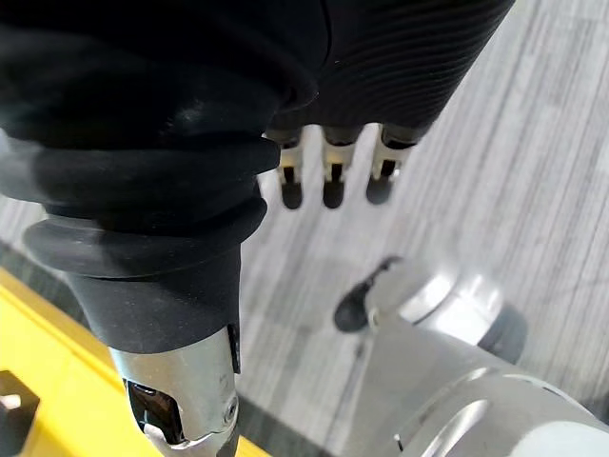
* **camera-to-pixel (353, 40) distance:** 64 millimeters
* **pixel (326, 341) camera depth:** 542 millimeters
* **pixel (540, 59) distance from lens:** 517 millimeters
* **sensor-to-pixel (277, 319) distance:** 565 millimeters
